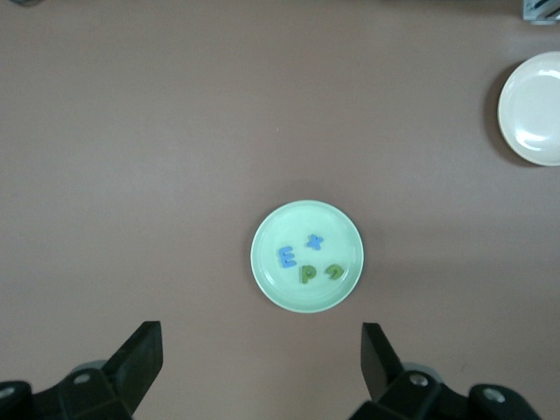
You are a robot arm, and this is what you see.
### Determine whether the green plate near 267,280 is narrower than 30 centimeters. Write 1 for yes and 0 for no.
1

